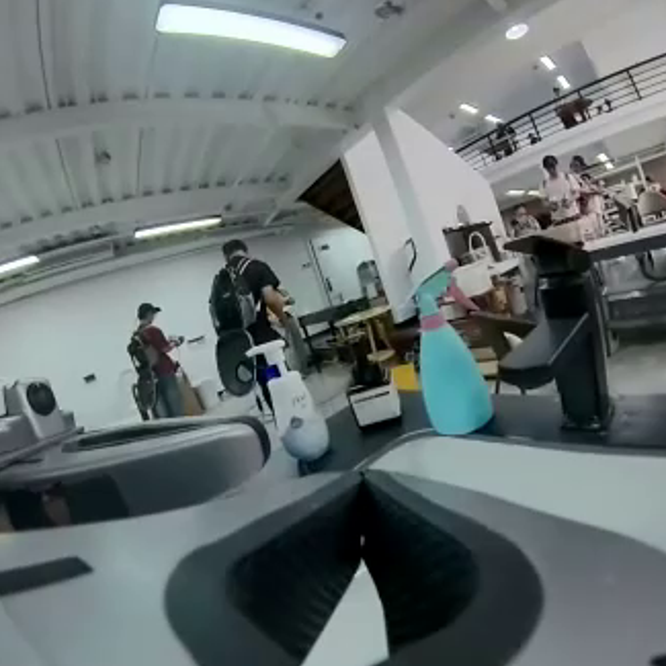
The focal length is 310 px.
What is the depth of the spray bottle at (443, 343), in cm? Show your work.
True size: about 20.8 cm
Opposite edges: (427, 278), (466, 433)
Size in the image = sqrt((466 - 427)^2 + (433 - 278)^2) = 160 px
Depth = focal length * true size / size in the image = 310 * 20.8 / 160 = 40.3 cm
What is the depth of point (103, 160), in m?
2.27
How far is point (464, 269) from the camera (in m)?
2.20
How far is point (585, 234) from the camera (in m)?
2.12
